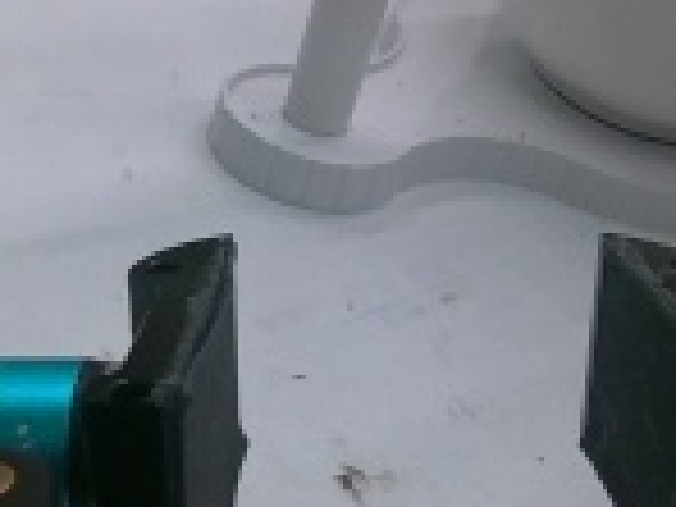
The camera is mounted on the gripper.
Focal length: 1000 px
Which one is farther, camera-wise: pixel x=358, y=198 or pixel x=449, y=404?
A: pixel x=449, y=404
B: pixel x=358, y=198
B: pixel x=358, y=198
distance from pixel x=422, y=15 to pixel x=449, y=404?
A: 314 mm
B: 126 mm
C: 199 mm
C: 199 mm
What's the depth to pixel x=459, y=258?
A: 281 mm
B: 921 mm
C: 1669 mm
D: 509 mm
A: 281 mm
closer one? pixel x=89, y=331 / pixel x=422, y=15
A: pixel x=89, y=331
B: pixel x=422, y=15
A: pixel x=89, y=331
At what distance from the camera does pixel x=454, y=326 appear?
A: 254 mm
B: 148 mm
A: 254 mm
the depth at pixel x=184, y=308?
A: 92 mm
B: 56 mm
A: 92 mm
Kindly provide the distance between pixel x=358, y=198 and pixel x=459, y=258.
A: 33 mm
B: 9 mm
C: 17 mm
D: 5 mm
A: 33 mm
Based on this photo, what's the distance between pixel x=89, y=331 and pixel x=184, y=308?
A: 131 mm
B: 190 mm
A: 131 mm
